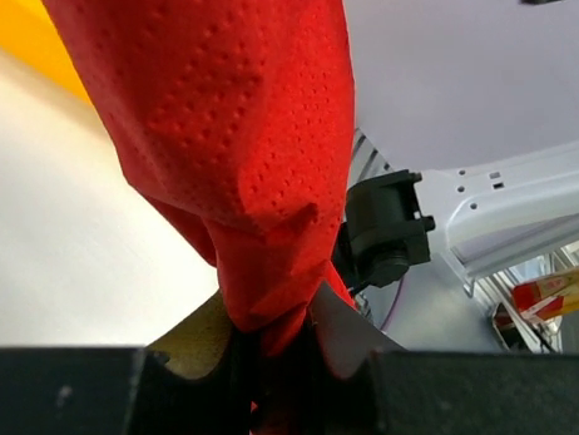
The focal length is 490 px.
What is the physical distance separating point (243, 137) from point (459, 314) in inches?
28.57

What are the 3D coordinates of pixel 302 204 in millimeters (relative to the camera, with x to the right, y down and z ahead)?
(2, -2, 73)

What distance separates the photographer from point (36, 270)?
33.2cm

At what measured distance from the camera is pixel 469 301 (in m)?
0.766

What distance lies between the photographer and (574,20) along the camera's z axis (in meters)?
0.586

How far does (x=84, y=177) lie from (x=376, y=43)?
1.516ft

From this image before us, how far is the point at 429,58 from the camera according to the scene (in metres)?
0.671

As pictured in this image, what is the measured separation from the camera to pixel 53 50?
0.378 meters

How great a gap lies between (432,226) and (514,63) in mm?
355

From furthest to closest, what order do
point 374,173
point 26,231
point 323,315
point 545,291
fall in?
point 545,291
point 374,173
point 26,231
point 323,315

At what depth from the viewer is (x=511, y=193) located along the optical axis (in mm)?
403

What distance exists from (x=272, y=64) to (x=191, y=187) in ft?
0.062

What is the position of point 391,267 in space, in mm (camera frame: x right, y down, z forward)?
(88, 43, 425)

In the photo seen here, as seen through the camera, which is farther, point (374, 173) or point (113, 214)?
point (374, 173)

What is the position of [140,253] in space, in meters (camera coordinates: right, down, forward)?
(-0.120, 0.029, 0.396)

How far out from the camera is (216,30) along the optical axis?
2.04 inches

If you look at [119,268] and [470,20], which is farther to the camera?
[470,20]

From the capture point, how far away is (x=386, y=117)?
2.423ft

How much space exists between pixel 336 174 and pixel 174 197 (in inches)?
1.02

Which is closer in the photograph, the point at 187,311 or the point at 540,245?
the point at 187,311

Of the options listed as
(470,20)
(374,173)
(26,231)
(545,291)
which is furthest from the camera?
(545,291)

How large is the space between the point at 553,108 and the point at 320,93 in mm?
686

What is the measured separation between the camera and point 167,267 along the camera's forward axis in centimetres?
40.8
